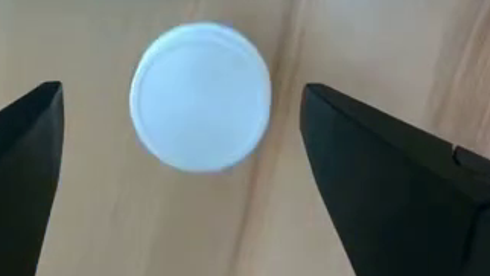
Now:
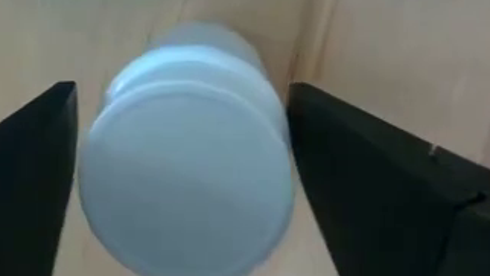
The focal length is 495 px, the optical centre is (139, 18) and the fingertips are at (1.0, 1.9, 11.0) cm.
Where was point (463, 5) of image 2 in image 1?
[403, 8]
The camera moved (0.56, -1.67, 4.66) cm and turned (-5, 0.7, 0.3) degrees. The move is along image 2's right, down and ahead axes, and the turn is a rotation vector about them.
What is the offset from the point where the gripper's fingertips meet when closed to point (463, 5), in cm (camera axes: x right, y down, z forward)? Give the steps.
Match in image 1: (403, 8)
Lens distortion: small
Without the rotation = (403, 8) rotated by (5, -0.7, -0.3) degrees = (397, -37)
Parallax in x = 397 - 463 = -66 px
Pixels from centre = 397 - 139 = 258 px
Depth = (focal length · move right - pixels from centre · move ahead) / parallax = (495 · 0.56 - 258 · 4.66) / (-66) = (277.2 - 1202.28) / (-66) = -925.08 / (-66) = 14.0 cm
Right of the camera = (x - centre x) · depth / focal length = (463 - 139) · 14.0 / 495 = 9.2 cm
Down from the camera = (y - centre y) · depth / focal length = (5 - 18) · 14.0 / 495 = -0.4 cm
From the fingertips = (right, down, depth) - fingertips = (9.2, -0.4, 14.0) - (1.0, 1.9, 11.0) = (8.2, -2.3, 3.0) cm
Would closing now pinch that exact spot? no
